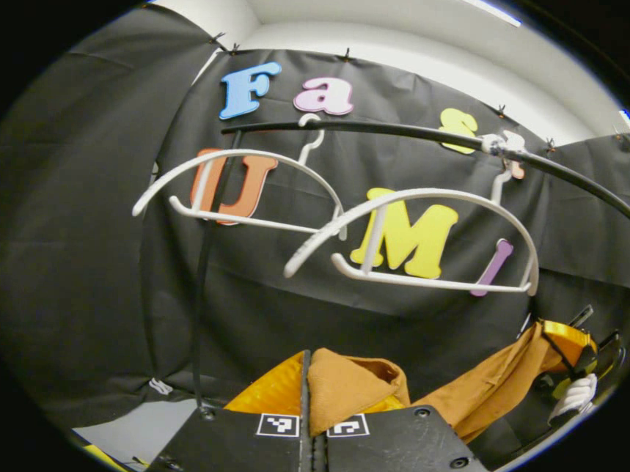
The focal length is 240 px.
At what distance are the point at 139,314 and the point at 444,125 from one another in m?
1.446

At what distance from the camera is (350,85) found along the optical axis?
2.393 ft

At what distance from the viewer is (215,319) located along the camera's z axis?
78.0cm

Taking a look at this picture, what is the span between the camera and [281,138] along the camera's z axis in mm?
753

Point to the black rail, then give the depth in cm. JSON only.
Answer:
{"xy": [405, 132], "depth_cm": 23.3}

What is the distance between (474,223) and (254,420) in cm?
90.5

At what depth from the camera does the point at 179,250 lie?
0.782m

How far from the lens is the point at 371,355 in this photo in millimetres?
759

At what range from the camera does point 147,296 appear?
73.6 centimetres

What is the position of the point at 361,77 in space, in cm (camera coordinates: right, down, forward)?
(17.5, -72.9, 73.0)

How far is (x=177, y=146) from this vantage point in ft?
2.373

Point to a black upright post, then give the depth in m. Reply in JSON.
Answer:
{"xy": [200, 289], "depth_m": 0.361}

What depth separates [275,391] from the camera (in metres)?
0.086

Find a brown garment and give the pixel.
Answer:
[354, 385]

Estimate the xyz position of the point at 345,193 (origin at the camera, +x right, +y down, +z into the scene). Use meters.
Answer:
(0.096, -0.158, 0.751)

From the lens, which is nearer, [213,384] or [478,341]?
[478,341]

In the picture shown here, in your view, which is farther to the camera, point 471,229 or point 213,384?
point 213,384

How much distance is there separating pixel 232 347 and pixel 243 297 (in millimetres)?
263

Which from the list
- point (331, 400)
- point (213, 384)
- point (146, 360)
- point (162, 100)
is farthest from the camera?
point (213, 384)

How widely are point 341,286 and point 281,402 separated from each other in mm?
683
